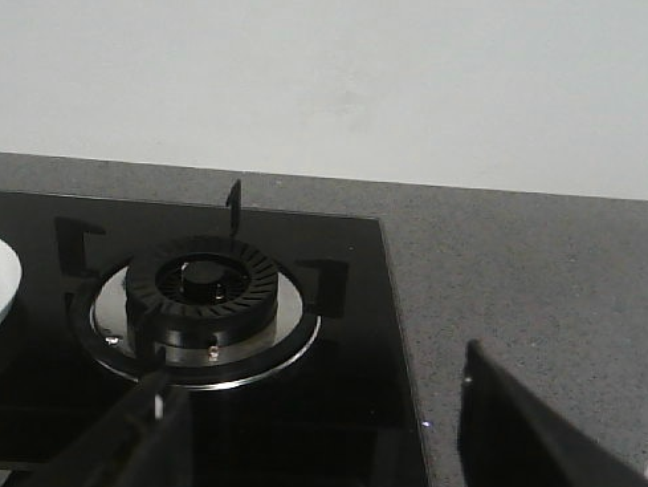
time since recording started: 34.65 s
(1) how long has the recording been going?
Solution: it's been going for 34.65 s.
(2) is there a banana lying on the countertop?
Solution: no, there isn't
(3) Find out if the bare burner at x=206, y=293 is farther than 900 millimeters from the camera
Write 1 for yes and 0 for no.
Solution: 0
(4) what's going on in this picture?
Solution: a black gas stove with a round burner sits in a speckled grey countertop against a plain white wall, with blurry dark gripper fingers in the foreground.
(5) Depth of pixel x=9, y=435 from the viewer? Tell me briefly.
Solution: About 373 millimeters.
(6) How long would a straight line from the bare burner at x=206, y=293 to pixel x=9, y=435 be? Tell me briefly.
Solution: Looks like 148 millimeters.
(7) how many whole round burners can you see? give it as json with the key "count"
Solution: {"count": 1}
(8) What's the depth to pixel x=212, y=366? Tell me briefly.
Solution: Depth: 418 millimeters.
